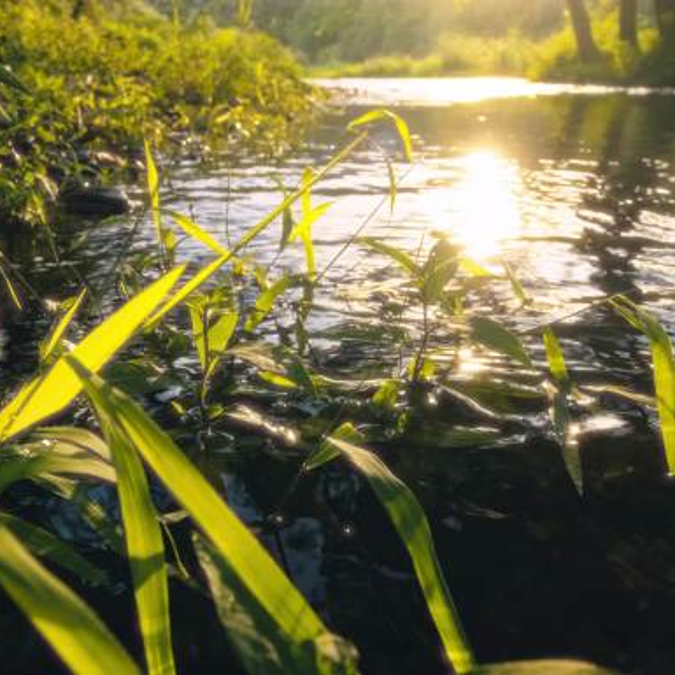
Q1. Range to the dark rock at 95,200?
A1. roughly 3.068 m

